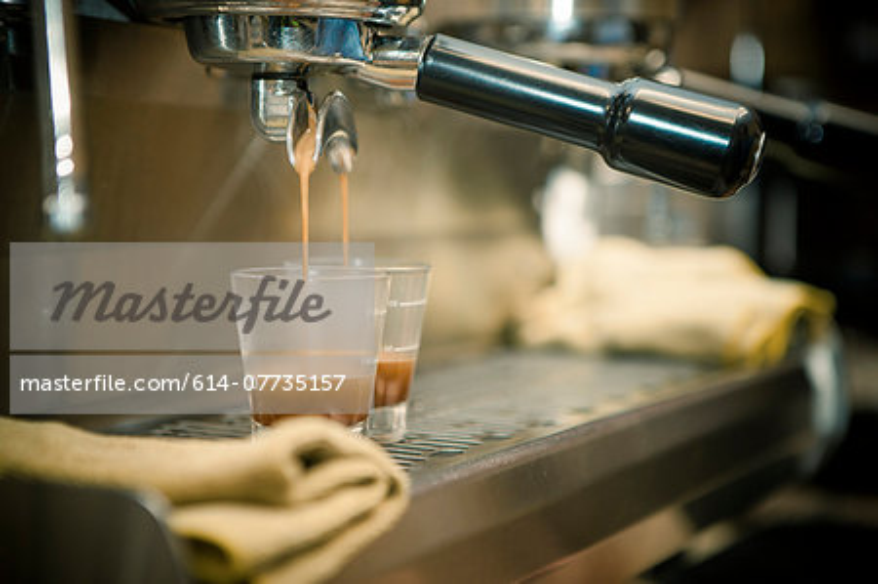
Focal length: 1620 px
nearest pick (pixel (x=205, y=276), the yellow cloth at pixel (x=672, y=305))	pixel (x=205, y=276)
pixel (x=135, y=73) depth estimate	0.82 m
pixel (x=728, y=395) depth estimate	0.95 m
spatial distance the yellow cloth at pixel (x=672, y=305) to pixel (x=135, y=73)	0.42 m
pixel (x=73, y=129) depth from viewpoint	0.78 m
